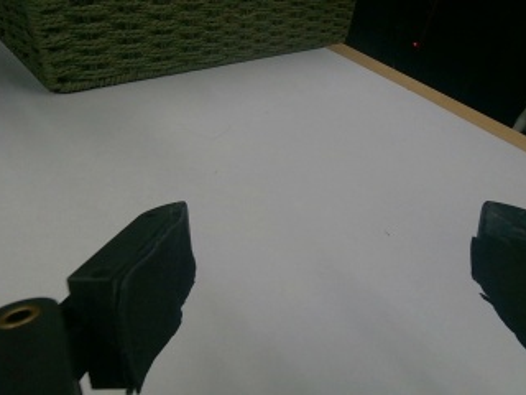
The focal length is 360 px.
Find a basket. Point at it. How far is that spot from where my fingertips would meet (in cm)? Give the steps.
Where the fingertips would meet: at (328, 218), depth ≈ 11.2 cm
Basket: at (158, 32), depth ≈ 30.6 cm
Forward = object depth − fingertip depth = 30.6 − 11.2 = 19.4 cm
Right of the fingertips ≈ -13.1 cm
Down from the fingertips ≈ -14.9 cm
Distance = √(forward² + right² + down²) = √(19.4² + (-13.1)² + (-14.9)²) = 27.7 cm
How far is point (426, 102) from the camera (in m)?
0.41
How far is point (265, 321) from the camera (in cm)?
17.0
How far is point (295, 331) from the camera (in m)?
0.17
